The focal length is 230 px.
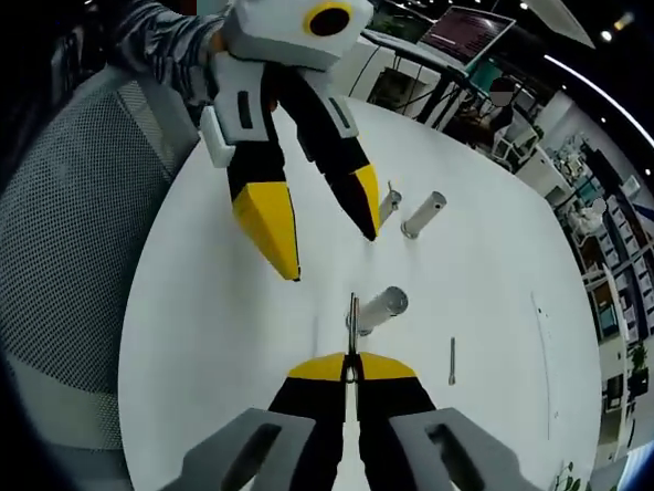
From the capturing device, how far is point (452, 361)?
19.8cm

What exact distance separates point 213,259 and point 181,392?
0.119m

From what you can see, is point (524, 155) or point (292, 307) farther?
point (524, 155)

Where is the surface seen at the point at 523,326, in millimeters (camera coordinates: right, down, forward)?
(306, 127, 254)

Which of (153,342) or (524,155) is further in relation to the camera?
(524,155)

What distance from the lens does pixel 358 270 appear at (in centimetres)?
22.8

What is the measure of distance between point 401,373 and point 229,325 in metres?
0.138

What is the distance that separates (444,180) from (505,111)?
209.4cm

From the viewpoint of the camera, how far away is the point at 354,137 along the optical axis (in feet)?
0.468

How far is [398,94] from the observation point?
1.993m

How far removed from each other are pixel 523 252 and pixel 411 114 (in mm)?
1833

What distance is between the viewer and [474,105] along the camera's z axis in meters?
1.585

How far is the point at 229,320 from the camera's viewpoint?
170mm

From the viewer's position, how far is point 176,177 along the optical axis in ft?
0.811

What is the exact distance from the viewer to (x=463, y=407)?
172 millimetres

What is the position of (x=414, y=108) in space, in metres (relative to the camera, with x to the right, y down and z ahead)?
(0.744, -1.193, 1.680)

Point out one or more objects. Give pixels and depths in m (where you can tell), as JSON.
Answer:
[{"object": "cotter pin", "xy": [351, 324]}, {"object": "metal pin", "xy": [383, 306], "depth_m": 0.147}]

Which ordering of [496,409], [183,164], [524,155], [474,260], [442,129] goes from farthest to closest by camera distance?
[524,155] → [442,129] → [474,260] → [183,164] → [496,409]
